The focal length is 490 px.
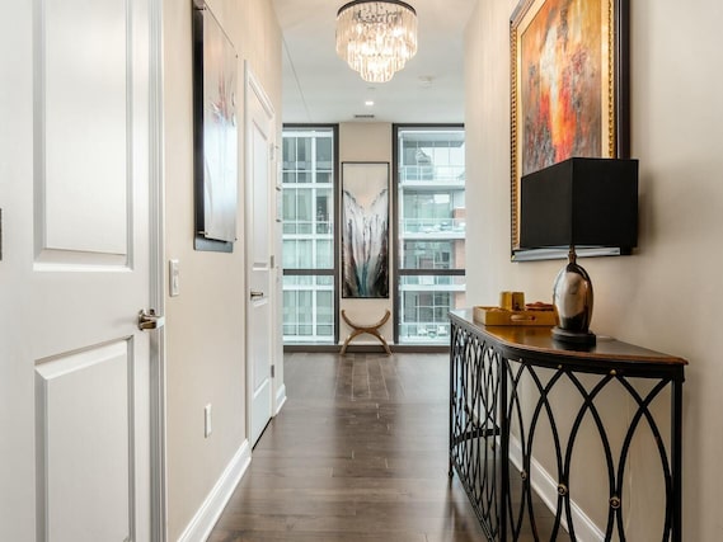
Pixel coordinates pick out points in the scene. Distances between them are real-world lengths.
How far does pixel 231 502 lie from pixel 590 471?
1527 mm

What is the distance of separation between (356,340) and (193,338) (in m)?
4.29

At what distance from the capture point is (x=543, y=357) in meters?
1.39

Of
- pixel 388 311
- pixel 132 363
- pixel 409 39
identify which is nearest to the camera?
pixel 132 363

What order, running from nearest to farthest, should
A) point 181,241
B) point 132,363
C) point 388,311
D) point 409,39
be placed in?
point 132,363
point 181,241
point 409,39
point 388,311

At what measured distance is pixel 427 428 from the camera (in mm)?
3205

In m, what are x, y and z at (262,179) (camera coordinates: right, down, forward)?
(-0.65, -0.60, 3.22)

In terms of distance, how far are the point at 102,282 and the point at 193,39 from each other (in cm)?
116

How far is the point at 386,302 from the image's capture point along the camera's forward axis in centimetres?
611

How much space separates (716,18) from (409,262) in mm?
5070

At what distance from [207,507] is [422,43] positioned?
11.9ft

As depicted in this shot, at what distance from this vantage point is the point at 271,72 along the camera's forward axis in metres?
3.48

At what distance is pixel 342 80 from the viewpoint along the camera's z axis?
4.74 meters

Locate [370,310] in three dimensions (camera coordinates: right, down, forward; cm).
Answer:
(11, 49, 611)

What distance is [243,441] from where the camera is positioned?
2633 mm

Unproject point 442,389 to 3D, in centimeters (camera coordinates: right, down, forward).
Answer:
(71, 103, 424)

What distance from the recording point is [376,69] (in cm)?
301

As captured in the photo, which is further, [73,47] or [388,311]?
[388,311]

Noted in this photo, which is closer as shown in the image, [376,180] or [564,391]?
[564,391]

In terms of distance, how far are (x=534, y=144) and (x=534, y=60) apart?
394 mm

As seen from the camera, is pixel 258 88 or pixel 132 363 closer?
pixel 132 363

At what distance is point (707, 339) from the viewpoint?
1.17 m

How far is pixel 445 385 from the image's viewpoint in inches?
172
